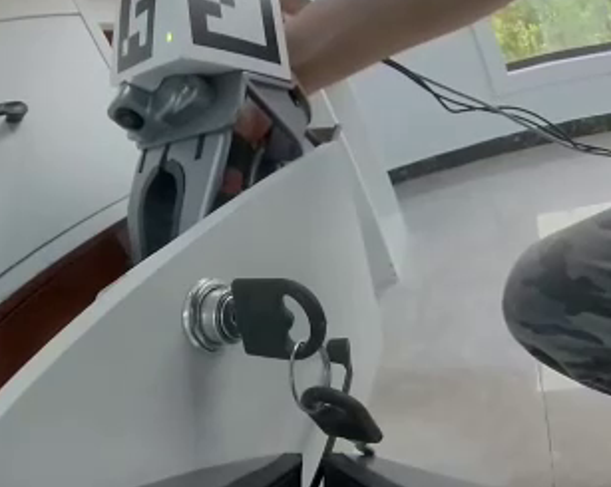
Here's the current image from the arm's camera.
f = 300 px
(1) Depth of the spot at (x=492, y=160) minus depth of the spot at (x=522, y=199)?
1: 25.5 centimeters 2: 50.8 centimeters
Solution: 2: 50.8 centimeters
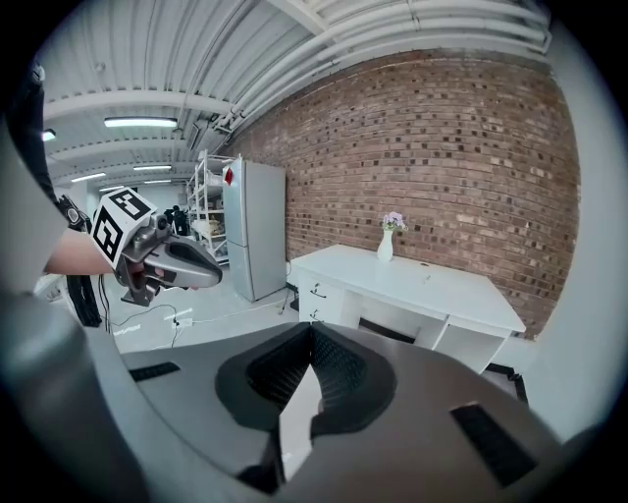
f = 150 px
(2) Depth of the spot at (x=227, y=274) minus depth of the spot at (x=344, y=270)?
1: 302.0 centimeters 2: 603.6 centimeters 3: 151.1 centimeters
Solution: 3: 151.1 centimeters
